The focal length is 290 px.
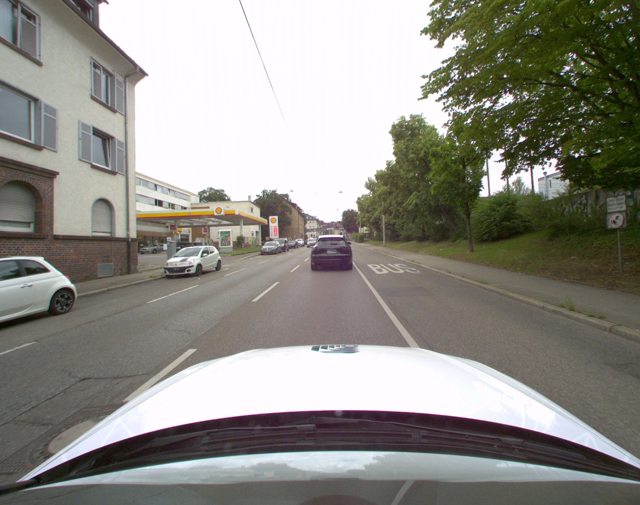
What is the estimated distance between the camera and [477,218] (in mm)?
18055

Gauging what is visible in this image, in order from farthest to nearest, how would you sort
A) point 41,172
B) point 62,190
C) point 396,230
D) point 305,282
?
point 396,230
point 62,190
point 41,172
point 305,282

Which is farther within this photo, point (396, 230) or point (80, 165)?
point (396, 230)

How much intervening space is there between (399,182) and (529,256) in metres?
18.3

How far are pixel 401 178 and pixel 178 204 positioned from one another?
48224 millimetres

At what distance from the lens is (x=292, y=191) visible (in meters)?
35.5

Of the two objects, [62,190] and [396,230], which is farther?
[396,230]

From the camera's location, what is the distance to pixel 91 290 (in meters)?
10.5

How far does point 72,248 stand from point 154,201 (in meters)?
45.1

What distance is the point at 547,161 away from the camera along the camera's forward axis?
10819 mm

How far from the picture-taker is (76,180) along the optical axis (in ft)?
40.1

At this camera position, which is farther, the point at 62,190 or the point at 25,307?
the point at 62,190

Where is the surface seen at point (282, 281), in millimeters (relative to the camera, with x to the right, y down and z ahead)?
(-1308, 1010, 10319)

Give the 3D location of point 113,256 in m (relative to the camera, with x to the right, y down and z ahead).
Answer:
(-9.75, 0.16, 14.06)

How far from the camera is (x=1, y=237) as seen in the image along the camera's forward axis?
31.2 feet

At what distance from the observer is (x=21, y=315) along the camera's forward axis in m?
6.46

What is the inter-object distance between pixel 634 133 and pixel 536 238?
33.4 ft

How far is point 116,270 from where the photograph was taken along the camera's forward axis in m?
14.3

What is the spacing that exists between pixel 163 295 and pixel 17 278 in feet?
11.0

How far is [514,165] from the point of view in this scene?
11.1 m

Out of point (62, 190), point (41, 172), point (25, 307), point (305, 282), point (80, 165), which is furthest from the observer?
point (80, 165)

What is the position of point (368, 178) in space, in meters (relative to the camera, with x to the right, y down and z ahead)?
(7.45, -11.10, 42.59)

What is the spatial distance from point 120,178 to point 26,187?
450 centimetres
